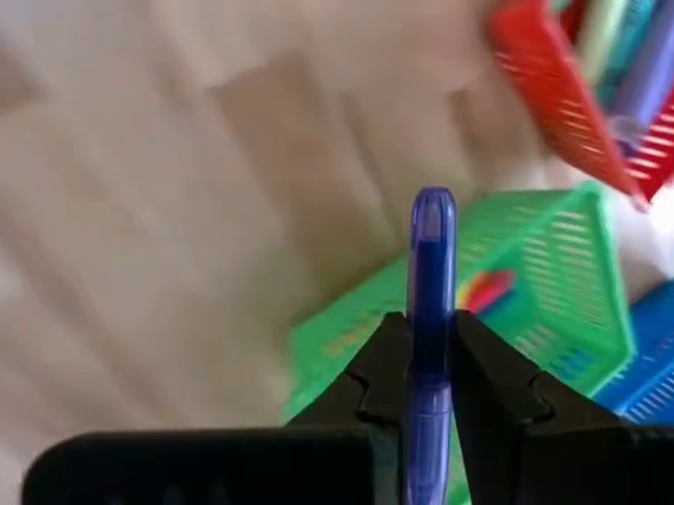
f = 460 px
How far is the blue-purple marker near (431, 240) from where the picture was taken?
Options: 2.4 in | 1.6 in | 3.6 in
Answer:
3.6 in
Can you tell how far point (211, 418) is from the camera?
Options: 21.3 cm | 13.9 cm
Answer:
21.3 cm
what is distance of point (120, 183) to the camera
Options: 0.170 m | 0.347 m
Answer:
0.170 m
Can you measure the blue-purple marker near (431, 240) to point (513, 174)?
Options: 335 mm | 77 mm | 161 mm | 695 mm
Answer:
161 mm
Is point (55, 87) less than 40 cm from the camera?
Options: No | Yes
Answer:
Yes
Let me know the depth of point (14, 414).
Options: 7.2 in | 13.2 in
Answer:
7.2 in
